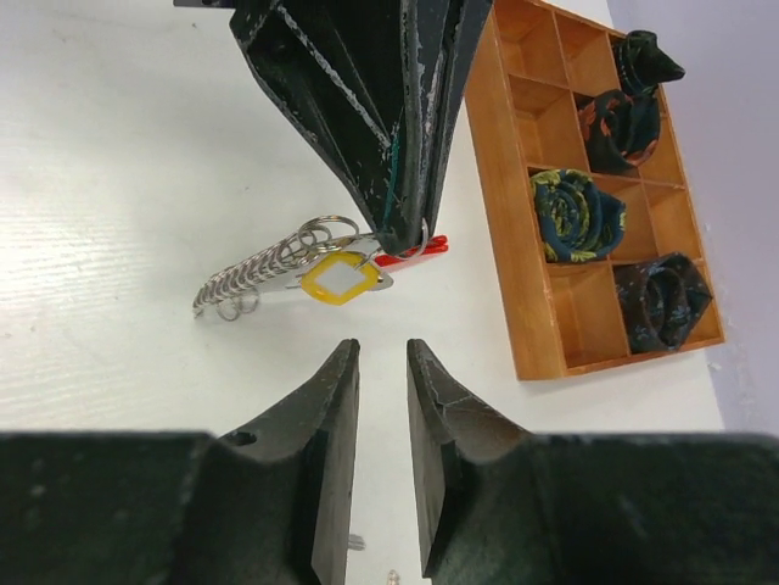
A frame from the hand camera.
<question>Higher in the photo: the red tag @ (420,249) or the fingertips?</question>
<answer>the red tag @ (420,249)</answer>
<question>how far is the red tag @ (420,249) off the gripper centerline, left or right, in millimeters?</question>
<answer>12 millimeters to the right</answer>
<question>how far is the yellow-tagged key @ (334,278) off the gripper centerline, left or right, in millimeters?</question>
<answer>20 millimeters to the left</answer>
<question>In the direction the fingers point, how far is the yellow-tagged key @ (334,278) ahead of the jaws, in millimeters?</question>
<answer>roughly 42 millimeters</answer>
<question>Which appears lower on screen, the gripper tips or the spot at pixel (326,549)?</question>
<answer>the spot at pixel (326,549)</answer>
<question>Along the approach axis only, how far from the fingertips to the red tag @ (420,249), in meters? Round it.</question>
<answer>roughly 0.03 meters</answer>
